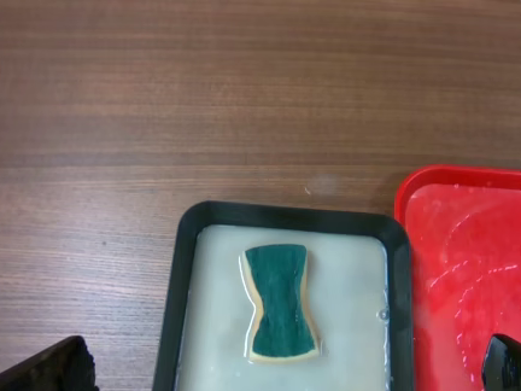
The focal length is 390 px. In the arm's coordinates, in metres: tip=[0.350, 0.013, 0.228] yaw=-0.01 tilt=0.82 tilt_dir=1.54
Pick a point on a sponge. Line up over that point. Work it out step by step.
Sponge: at (281, 342)
Where the gripper would land: (279, 363)
Offset right in the image: about 0.001 m
Offset up in the image: about 0.016 m
Image right, in the arm's axes = (cos(yaw), sin(yaw)) = (cos(-0.01), sin(-0.01)) = (1.000, -0.010)
Image up, in the arm's axes = (-sin(yaw), cos(yaw)) = (0.010, 1.000)
Move = offset right * image right + offset up * image up = 0.001 * (1.000, -0.010) + 0.016 * (0.010, 1.000) = (0.001, 0.016) m
Goal = tip + move = (0.350, 0.013) + (0.001, 0.016) = (0.351, 0.029) m
Distance to move = sqrt(0.001^2 + 0.016^2) = 0.016 m
Lined up already (within 0.02 m)? 0.016 < 0.02, so yes
